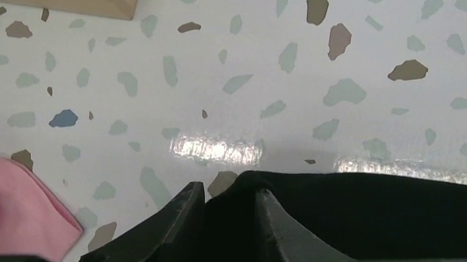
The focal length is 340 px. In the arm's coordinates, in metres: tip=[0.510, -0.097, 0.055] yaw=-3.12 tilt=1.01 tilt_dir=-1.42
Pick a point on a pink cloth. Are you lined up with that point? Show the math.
Pink cloth: pixel (5, 207)
Spot straight below the gripper: (244, 190)
Gap right in the image ≈ -0.147 m
Gap up in the image ≈ -0.011 m
Image right, in the arm's axes = (cos(yaw), sin(yaw)) = (cos(-3.12), sin(-3.12)) = (-1.000, -0.022)
Image up, in the arm's axes = (-sin(yaw), cos(yaw)) = (0.022, -1.000)
Move = gap right × image right + gap up × image up = -0.147 × (-1.000, -0.022) + (-0.011) × (0.022, -1.000) = (0.147, 0.014) m
New position = tip + move = (0.510, -0.097) + (0.147, 0.014) = (0.657, -0.083) m
Length of the move = √(0.147² + 0.014²) = 0.148 m
Lined up (within 0.02 m)? 0.148 ≥ 0.02, so no
